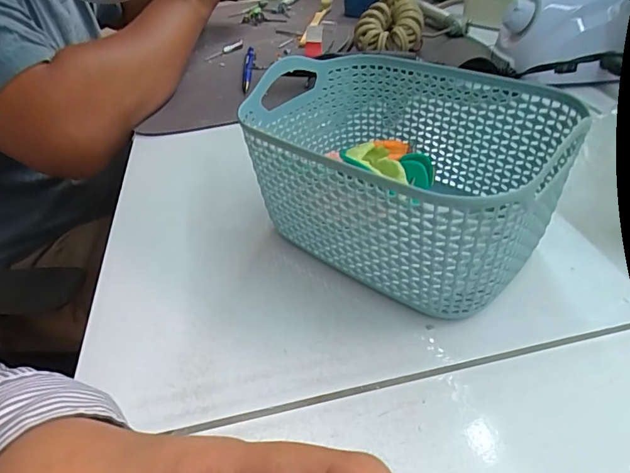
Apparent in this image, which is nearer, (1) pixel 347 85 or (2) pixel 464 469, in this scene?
(2) pixel 464 469

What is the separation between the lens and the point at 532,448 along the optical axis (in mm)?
184

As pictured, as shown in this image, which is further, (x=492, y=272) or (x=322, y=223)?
(x=322, y=223)

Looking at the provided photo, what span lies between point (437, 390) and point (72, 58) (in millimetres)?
403

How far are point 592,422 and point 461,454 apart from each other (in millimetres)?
56

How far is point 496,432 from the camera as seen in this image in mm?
190

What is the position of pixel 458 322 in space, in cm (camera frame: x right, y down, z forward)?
(7.2, 4.3, 23.4)

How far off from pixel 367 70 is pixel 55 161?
314 mm

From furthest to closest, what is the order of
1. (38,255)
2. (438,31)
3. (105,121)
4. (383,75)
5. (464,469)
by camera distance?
(38,255) > (438,31) > (105,121) > (383,75) > (464,469)

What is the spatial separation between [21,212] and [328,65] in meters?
0.485

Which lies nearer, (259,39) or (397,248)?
(397,248)

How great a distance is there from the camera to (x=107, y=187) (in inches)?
24.17

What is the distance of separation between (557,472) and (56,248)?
631 mm

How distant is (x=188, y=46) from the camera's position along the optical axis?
0.500 meters

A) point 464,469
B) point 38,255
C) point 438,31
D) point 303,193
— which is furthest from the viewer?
point 38,255

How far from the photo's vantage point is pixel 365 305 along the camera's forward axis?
250mm

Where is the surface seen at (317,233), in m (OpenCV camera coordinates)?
(0.001, -0.002, 0.252)

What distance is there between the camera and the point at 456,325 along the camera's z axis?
0.768 ft

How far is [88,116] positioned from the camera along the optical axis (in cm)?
42.0

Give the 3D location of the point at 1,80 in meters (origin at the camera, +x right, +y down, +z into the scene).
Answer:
(-0.261, -0.130, 0.387)

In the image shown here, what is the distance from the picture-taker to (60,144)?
0.426 metres

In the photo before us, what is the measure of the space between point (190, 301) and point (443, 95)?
19.6cm

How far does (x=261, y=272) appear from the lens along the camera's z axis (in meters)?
0.279
